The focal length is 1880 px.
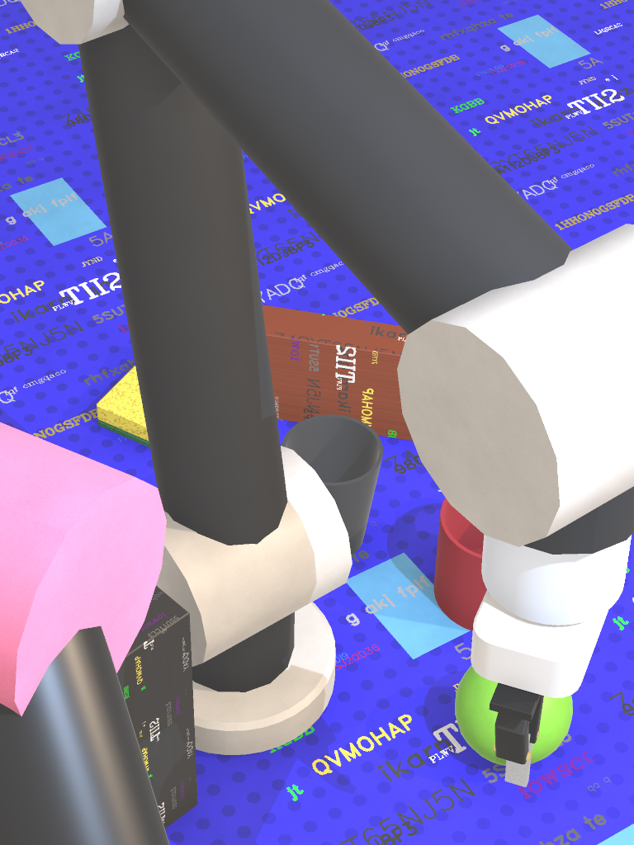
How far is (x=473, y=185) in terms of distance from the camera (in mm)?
867

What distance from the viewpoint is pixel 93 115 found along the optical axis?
1.062 meters

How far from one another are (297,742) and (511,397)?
576mm

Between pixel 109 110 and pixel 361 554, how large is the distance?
0.508 meters

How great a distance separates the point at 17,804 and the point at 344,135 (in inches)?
16.33

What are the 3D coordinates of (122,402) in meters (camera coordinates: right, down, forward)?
(-0.158, -0.016, 1.529)

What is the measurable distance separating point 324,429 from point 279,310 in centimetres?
13.5

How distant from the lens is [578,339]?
803 millimetres

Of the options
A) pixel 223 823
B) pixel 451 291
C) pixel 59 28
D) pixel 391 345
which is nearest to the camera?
pixel 451 291

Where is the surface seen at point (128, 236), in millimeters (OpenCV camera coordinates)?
(-110, -108, 1090)

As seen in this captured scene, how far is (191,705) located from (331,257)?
61.9 centimetres

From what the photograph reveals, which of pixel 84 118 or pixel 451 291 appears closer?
pixel 451 291

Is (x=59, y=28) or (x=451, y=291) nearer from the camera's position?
(x=451, y=291)

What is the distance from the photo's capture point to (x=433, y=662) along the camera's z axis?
4.486ft

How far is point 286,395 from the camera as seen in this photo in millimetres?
1532

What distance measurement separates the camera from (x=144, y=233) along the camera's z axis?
1.081m

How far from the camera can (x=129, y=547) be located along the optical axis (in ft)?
1.976

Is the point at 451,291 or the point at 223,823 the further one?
the point at 223,823

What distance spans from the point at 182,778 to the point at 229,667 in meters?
0.085

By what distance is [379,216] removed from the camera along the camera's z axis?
871mm

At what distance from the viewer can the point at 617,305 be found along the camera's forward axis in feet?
2.678

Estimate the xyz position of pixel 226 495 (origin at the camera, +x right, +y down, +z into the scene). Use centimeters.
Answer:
(-5.7, 4.6, 118.5)

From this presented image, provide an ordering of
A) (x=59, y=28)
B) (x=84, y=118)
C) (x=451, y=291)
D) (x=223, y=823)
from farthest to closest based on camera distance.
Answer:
1. (x=84, y=118)
2. (x=223, y=823)
3. (x=59, y=28)
4. (x=451, y=291)
